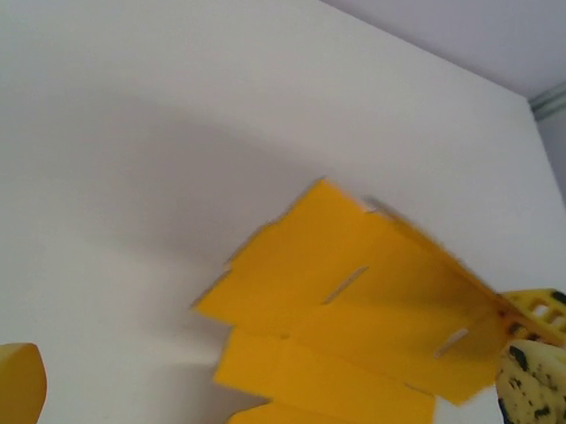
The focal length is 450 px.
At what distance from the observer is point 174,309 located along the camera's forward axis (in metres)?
0.300

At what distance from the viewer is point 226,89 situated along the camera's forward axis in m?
0.392

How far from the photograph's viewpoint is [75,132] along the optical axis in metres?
0.299

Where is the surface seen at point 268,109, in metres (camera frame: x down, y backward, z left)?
(-0.095, -0.414, 0.014)

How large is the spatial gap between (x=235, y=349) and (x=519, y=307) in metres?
0.186

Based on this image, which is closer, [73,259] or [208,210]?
[73,259]

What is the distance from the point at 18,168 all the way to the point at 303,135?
0.246 meters

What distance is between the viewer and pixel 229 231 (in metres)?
0.345

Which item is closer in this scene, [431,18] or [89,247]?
[89,247]

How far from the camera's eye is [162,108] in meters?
0.347

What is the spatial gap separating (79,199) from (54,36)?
0.126 meters

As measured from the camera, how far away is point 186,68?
0.374 metres

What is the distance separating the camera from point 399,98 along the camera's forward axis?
0.552m

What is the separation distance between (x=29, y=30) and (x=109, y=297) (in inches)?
7.69

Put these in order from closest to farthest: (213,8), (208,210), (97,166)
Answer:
1. (97,166)
2. (208,210)
3. (213,8)

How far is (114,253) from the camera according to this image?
289 mm

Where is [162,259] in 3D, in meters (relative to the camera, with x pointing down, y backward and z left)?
(0.032, -0.307, 0.082)
